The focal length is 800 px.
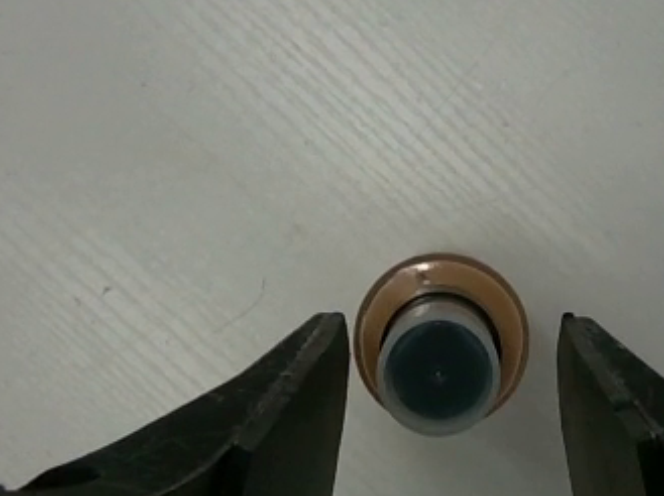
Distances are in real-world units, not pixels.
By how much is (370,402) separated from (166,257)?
0.067 meters

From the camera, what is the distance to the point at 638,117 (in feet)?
0.667

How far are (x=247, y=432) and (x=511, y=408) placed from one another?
0.434ft

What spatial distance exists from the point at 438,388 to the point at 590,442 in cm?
2.5

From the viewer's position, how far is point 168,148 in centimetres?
22.1

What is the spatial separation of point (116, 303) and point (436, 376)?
12.3cm

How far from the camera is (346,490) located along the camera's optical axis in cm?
21.5

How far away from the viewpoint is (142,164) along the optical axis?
22.2 cm

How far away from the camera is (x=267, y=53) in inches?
8.56

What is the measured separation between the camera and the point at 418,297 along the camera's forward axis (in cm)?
13.9

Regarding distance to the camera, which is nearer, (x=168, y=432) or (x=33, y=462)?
(x=168, y=432)

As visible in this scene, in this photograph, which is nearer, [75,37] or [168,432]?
[168,432]

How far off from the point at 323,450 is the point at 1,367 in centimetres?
13.1

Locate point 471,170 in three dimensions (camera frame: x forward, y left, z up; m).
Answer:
(0.210, -0.037, 0.021)

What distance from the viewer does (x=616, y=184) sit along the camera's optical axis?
8.04 inches

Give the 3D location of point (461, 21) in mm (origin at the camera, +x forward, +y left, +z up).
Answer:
(210, -35, 61)

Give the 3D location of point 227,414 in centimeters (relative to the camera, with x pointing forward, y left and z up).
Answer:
(9.8, 1.2, -2.0)

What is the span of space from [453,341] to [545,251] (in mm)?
90

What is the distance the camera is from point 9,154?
22.8 cm

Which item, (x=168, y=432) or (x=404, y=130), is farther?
(x=404, y=130)

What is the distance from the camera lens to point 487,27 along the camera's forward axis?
0.209 metres
